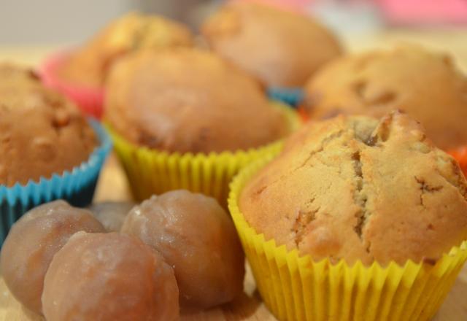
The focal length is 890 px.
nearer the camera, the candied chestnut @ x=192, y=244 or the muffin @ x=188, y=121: The candied chestnut
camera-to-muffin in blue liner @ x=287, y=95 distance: 0.371 m
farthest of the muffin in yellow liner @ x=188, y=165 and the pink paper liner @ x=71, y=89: The pink paper liner
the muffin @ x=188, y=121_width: 0.065 m
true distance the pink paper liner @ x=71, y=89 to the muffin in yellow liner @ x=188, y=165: 0.095 m
